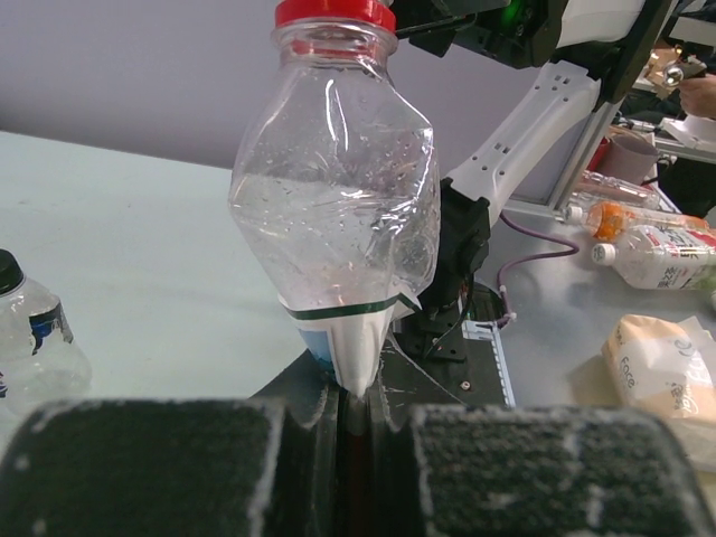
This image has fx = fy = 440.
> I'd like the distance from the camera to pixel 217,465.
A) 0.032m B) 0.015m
A) 0.032m
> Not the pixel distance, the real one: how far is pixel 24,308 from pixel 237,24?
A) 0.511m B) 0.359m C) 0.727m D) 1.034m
A) 0.511m
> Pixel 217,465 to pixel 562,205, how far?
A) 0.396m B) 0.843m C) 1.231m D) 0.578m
B) 0.843m
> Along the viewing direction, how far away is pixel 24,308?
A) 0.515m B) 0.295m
B) 0.295m
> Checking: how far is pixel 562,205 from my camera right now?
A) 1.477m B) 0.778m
B) 0.778m
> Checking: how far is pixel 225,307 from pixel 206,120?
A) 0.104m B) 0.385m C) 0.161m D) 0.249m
B) 0.385m
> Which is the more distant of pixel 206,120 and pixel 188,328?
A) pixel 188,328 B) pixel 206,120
B) pixel 206,120
